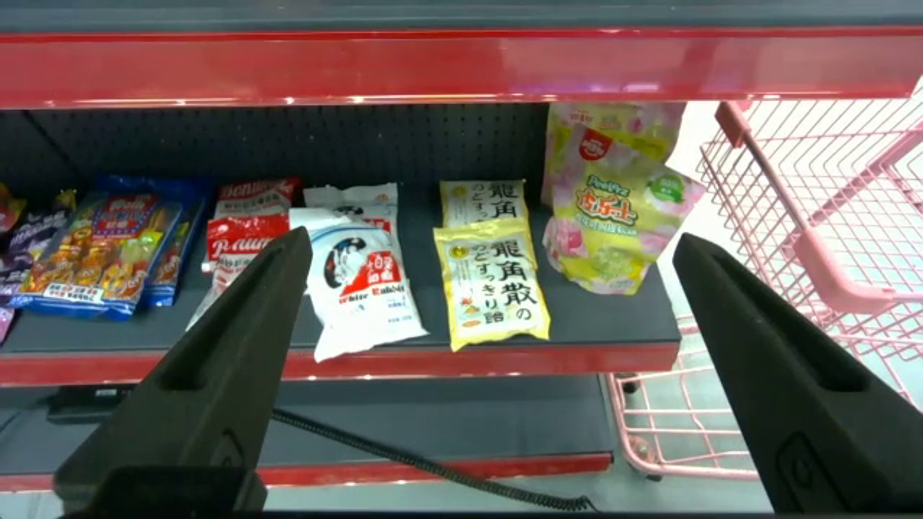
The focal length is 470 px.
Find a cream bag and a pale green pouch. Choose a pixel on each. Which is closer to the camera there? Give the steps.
Cream bag: at (491, 281), depth: about 61.7 cm
Pale green pouch: at (613, 195), depth: about 54.6 cm
Depths: 54.6 < 61.7
Closer: pale green pouch
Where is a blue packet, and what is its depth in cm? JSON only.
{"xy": [108, 245], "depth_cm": 63.4}
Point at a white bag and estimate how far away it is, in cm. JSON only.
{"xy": [361, 281], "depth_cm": 58.3}
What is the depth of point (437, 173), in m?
0.734
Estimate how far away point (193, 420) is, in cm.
7.5
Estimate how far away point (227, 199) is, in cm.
70.3
